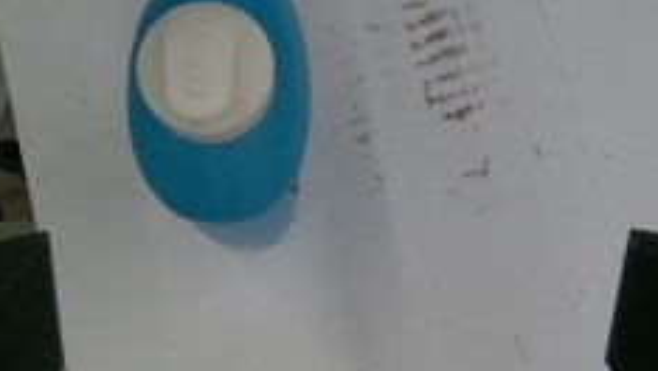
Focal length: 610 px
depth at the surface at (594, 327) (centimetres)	34
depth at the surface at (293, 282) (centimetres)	33
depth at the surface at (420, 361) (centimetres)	33
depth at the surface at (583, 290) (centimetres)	34
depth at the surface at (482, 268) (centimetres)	33
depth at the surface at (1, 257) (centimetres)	8
